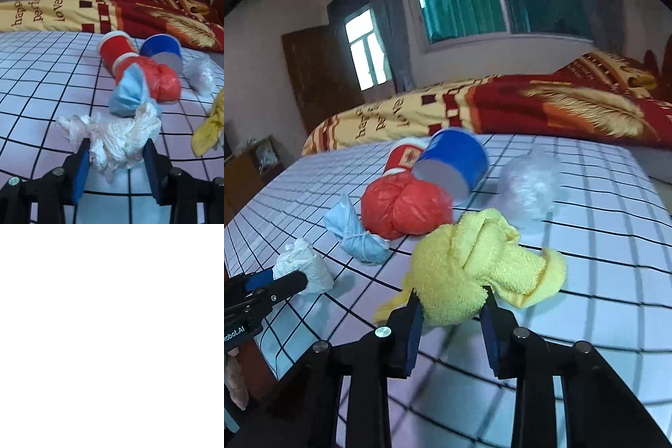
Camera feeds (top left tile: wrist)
Relative to the camera, the spot at (181, 214) sits at a depth of 48 mm.
Along the camera's viewing axis, the white tissue wad seen at (121, 135) is 108 mm out.
The checked bedsheet seen at (8, 88) sits 206 mm from the camera.
The estimated depth of the spot at (182, 8) from the camera is 1027 mm.
The estimated distance from the spot at (182, 8) to the checked bedsheet seen at (8, 88) is 1439 mm.
From the camera's viewpoint, the closer of the spot at (215, 32) and the spot at (109, 75) is the spot at (109, 75).
